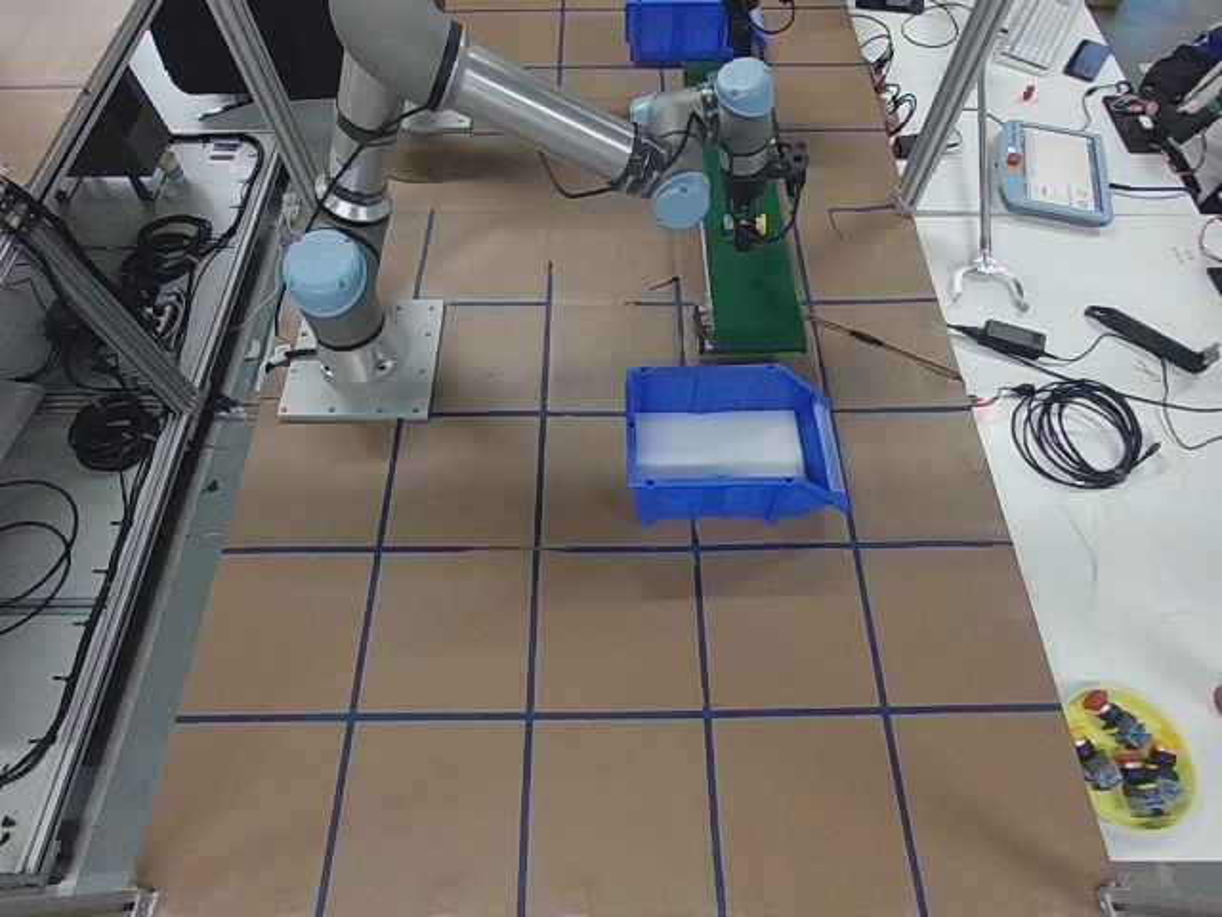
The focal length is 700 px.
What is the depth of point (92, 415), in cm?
193.4
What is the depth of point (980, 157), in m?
1.534
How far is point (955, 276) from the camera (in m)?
1.412
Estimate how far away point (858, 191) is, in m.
1.438
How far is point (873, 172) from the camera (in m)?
1.460
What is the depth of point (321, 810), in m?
0.892
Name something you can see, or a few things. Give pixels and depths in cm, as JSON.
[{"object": "yellow plate", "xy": [1133, 746], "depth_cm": 96.7}, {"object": "white foam pad right bin", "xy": [682, 444], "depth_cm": 111.6}, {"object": "aluminium frame post", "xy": [980, 39], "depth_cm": 109.8}, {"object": "black flat bar tool", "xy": [1121, 325], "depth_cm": 134.5}, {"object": "white keyboard", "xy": [1033, 39], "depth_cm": 177.0}, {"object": "black power adapter", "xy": [1001, 335], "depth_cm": 132.9}]
